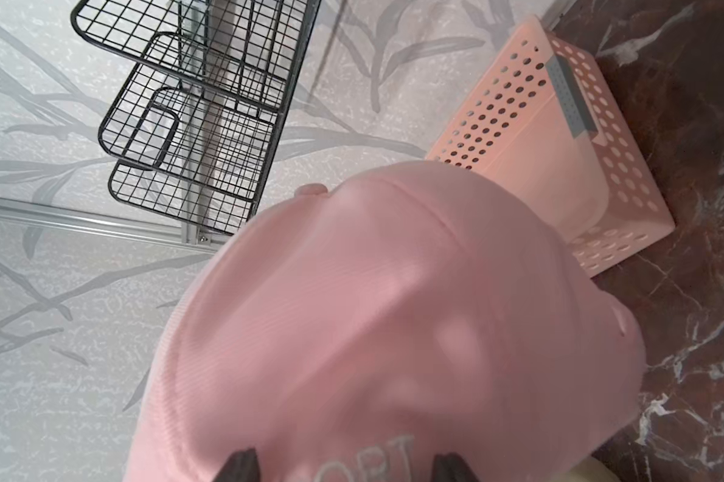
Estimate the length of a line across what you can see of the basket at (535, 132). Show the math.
Actual size ≈ 22.3 cm
Opposite edges: (478, 83), (674, 226)
Size in pixels = √((674 − 478)² + (226 − 83)²) = 243 px
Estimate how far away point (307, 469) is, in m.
0.077
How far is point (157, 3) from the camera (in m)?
0.484
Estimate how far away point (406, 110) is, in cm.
61.5
